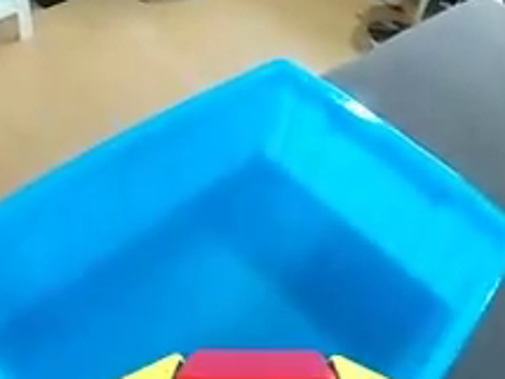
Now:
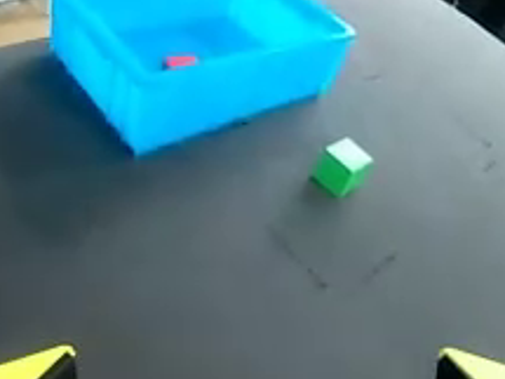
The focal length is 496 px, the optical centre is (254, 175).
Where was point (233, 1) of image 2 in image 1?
[277, 137]
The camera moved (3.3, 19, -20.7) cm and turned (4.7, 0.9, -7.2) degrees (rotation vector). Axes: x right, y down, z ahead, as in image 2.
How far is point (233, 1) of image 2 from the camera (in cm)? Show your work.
Match in image 1: (277, 137)
Lens distortion: too large to triangulate
Estimated depth: about 52.1 cm
